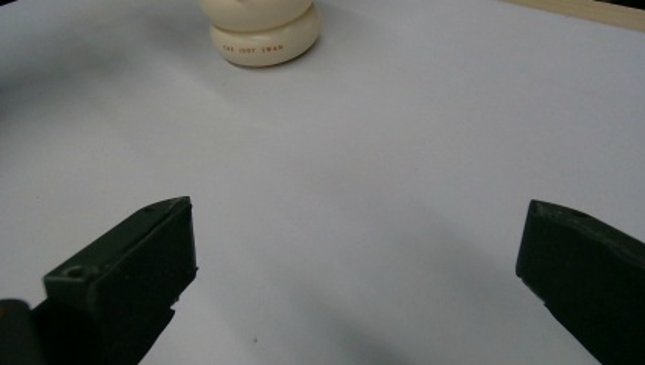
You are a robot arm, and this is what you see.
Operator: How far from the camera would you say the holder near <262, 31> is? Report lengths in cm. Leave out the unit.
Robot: 26.9
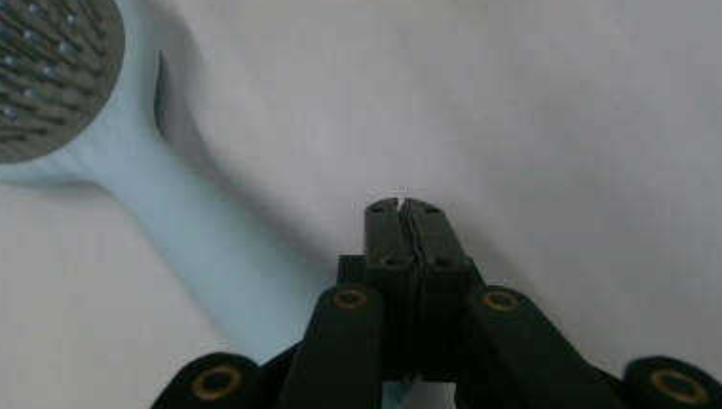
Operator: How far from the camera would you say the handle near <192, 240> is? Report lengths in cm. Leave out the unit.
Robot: 9.0
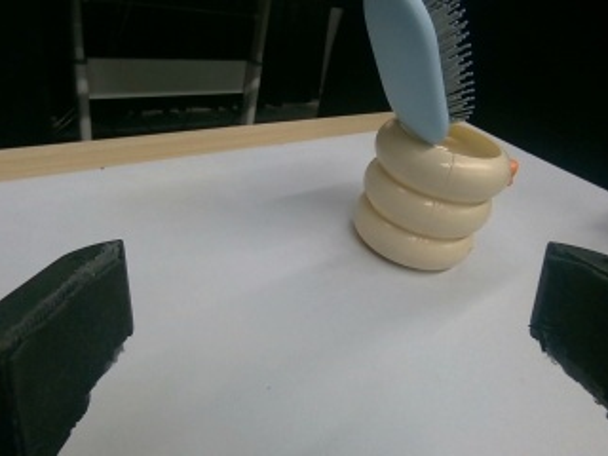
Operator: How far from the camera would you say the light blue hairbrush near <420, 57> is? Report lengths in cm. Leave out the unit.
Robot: 23.3
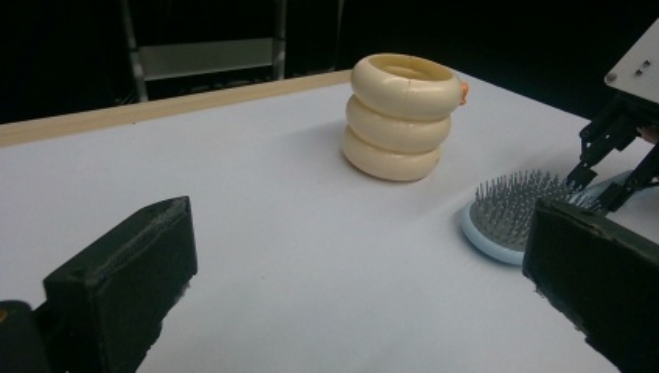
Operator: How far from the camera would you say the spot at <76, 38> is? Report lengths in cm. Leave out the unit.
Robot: 112.2
